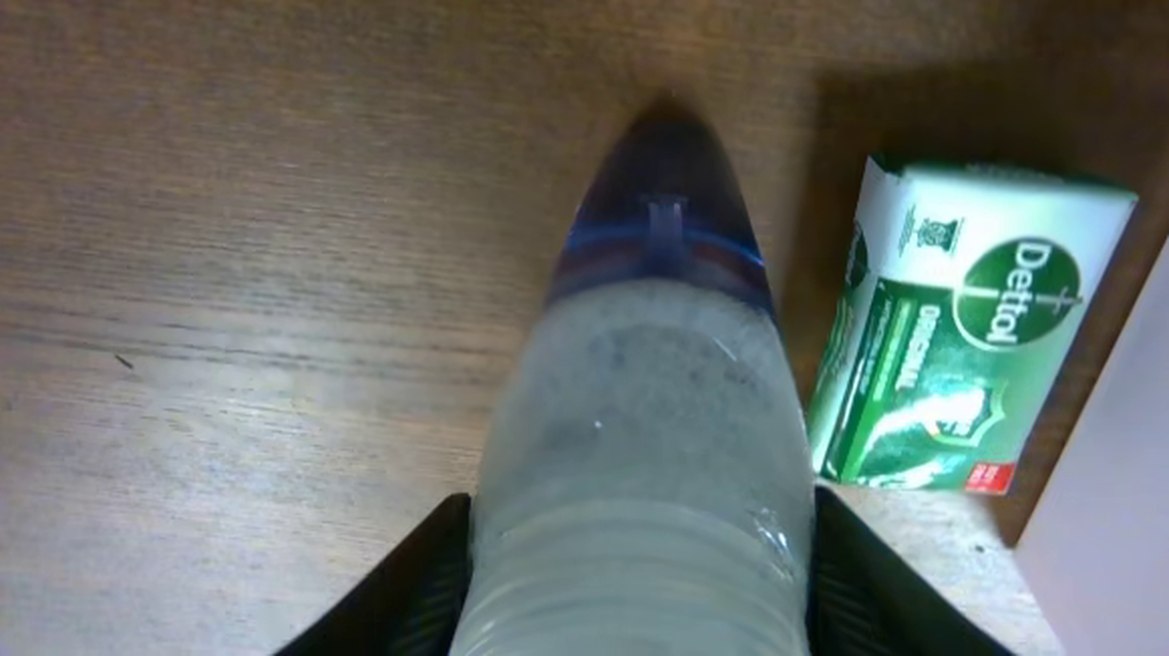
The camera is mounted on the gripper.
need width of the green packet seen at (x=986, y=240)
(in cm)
5.5
